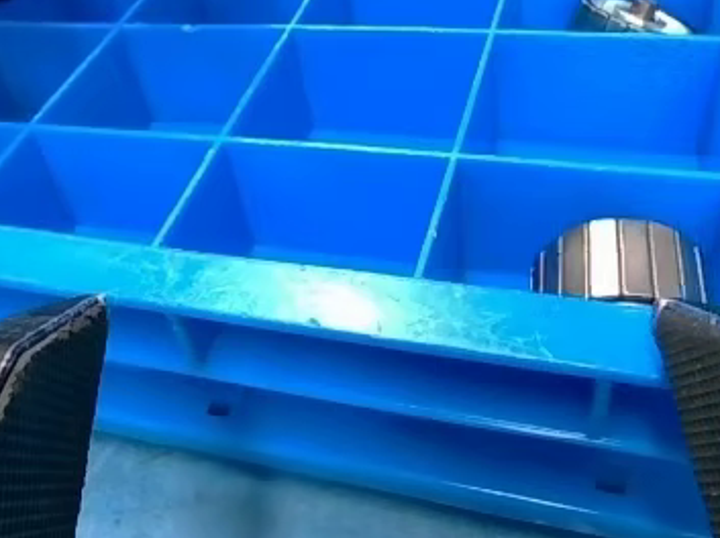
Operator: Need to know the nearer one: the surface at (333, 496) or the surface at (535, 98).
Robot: the surface at (333, 496)
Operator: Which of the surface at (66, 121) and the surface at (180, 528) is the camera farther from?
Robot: the surface at (66, 121)
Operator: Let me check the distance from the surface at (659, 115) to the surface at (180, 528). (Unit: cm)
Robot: ~14.2 centimetres
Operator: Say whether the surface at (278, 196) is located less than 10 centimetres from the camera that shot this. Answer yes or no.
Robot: no
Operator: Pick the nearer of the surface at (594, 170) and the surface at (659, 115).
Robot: the surface at (594, 170)
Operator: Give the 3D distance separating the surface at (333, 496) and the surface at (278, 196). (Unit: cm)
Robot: ~6.4 centimetres
